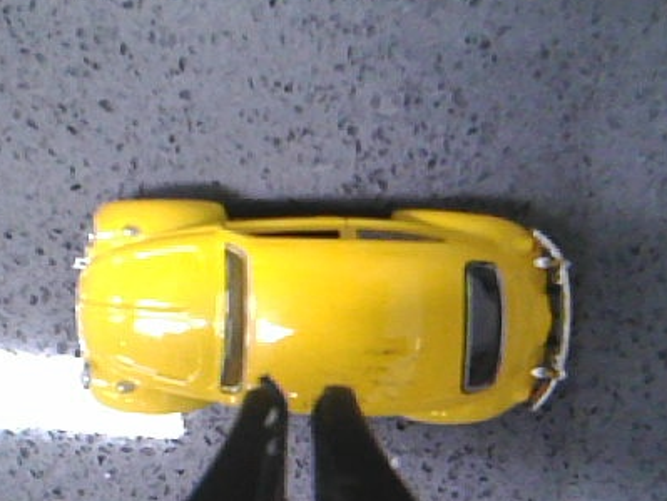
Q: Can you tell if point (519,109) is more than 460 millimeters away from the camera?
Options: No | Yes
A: No
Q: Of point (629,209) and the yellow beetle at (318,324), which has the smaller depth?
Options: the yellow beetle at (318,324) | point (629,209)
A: the yellow beetle at (318,324)
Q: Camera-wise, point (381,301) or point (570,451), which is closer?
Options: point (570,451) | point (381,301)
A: point (381,301)
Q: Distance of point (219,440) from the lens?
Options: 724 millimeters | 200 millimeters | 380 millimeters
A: 200 millimeters
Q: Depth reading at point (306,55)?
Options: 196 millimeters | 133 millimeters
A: 196 millimeters
